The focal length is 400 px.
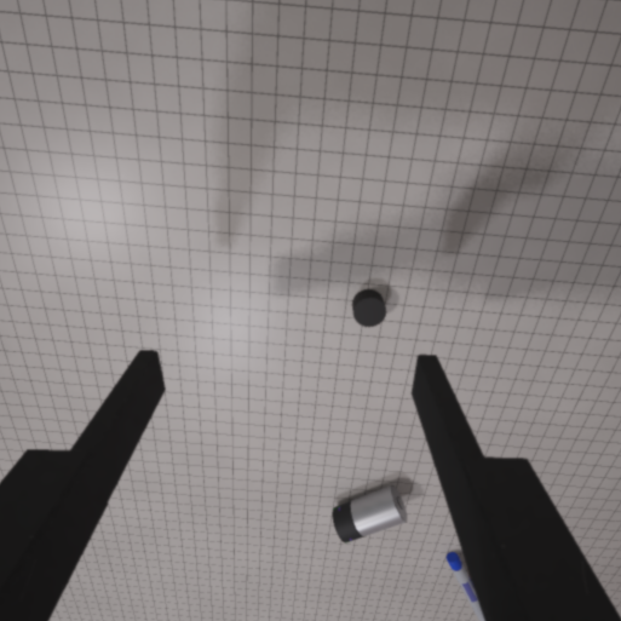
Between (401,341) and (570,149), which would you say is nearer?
(570,149)

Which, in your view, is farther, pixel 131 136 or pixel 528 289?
pixel 528 289

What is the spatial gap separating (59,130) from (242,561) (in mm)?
354

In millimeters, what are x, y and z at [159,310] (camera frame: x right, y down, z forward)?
(-91, 0, 240)

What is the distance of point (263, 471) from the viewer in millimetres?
300

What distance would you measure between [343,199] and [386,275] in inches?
1.95

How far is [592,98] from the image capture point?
0.18 meters

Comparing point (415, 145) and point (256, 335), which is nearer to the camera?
point (415, 145)

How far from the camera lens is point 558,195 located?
7.98 inches

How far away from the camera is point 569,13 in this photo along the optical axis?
0.556 ft

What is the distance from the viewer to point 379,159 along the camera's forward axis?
0.20 meters

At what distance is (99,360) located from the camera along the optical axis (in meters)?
0.26

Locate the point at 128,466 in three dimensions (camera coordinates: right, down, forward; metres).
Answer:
(-0.139, 0.119, 0.302)

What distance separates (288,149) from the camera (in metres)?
0.20

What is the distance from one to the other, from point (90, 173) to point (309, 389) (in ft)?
0.58

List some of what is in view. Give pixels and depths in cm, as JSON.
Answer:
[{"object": "pen", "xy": [465, 582], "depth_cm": 33.8}, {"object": "battery", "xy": [369, 515], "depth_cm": 28.5}, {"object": "cap", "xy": [368, 308], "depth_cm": 22.1}]

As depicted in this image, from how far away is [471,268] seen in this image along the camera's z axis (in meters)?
0.22

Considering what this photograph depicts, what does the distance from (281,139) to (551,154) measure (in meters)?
0.13
